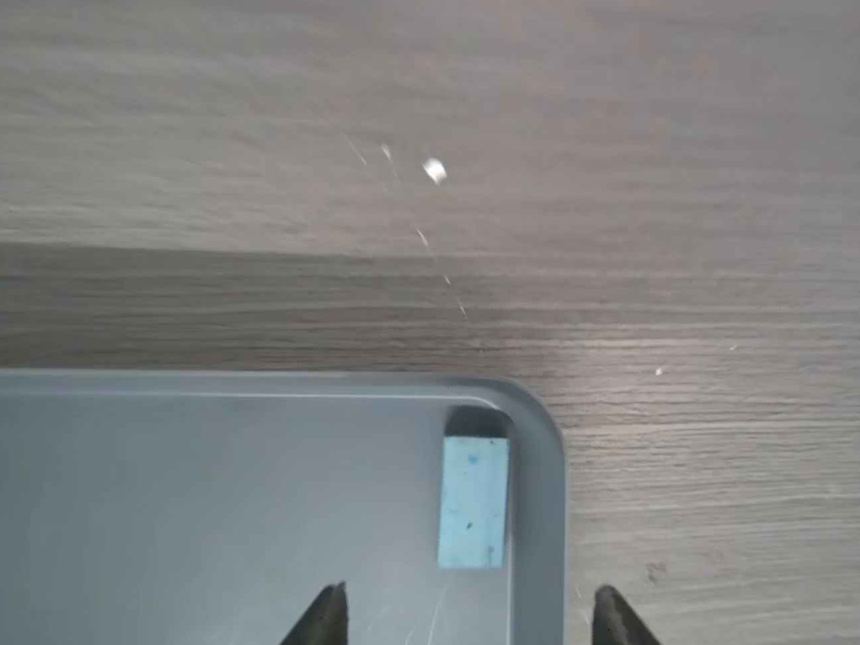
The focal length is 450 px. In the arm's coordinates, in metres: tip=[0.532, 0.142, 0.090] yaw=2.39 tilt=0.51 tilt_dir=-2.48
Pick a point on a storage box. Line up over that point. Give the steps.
Storage box: pixel (538, 503)
Where the gripper would land: (469, 511)
Error right in the image ≈ 0.027 m
Error up in the image ≈ -0.001 m
Image right, in the arm's axes = (cos(yaw), sin(yaw)) = (cos(2.39), sin(2.39)) = (-0.731, 0.683)
Image up, in the arm's axes = (-sin(yaw), cos(yaw)) = (-0.683, -0.731)
Move = error right × image right + error up × image up = 0.027 × (-0.731, 0.683) + (-0.001) × (-0.683, -0.731) = (-0.019, 0.019) m
Goal = tip + move = (0.532, 0.142) + (-0.019, 0.019) = (0.513, 0.161) m
Distance to move = √((-0.019)² + 0.019²) = 0.027 m
Lined up to begin with (within 0.02 m)? 0.027 ≥ 0.02, so no
